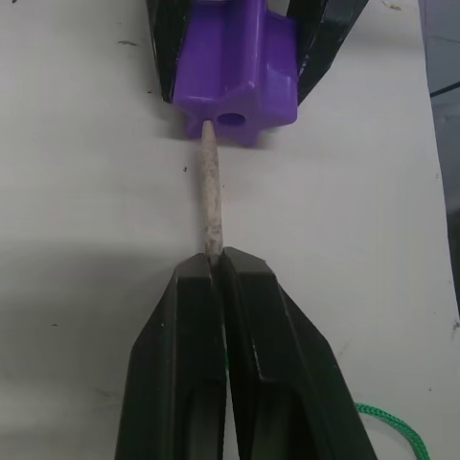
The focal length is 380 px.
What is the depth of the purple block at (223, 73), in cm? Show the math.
Physical size ≈ 3.2 cm
Endpoints: (177, 73), (296, 73)
Size in pixels = 296 - 177 = 119 px
Depth = focal length × physical size / size in pixels = 380 × 3.2 / 119 = 10.2 cm
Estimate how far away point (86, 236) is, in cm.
10.5
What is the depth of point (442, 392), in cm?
10.2
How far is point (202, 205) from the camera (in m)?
0.11
